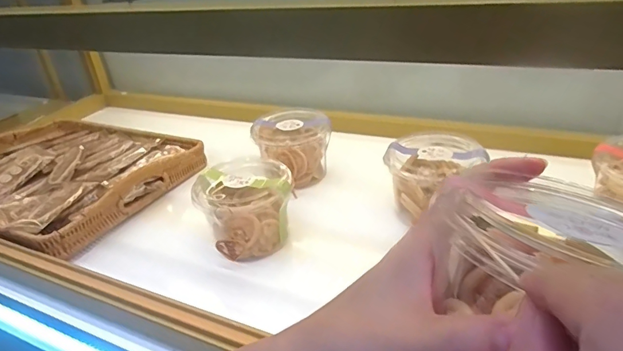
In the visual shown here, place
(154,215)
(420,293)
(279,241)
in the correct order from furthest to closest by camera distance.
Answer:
(154,215) > (279,241) > (420,293)

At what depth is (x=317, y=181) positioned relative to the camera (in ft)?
2.162

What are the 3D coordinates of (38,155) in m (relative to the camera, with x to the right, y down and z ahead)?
(-0.478, -0.035, 0.758)

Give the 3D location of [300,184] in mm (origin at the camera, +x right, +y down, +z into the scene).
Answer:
(-17, 14, 646)

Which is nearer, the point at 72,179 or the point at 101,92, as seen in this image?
the point at 72,179

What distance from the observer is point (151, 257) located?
2.125 ft

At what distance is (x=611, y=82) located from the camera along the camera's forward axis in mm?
735

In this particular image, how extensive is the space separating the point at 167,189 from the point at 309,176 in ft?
0.724

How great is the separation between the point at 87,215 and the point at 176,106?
0.536 m

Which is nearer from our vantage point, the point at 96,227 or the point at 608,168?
the point at 608,168

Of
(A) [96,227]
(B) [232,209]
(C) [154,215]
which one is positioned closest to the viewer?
(B) [232,209]

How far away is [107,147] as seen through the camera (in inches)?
30.23

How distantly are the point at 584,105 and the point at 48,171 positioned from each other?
925 millimetres

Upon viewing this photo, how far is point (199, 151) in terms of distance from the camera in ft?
2.371

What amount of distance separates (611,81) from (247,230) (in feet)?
2.138

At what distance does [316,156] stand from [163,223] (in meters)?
0.256

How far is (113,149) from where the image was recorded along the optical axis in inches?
30.03

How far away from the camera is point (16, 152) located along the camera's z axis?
0.799 m

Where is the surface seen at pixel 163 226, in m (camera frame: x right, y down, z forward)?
(-0.227, 0.079, 0.666)

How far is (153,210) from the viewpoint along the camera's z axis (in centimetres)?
65.2

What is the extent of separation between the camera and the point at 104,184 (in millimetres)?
641

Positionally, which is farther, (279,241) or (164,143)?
(164,143)

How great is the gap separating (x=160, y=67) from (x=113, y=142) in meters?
0.400
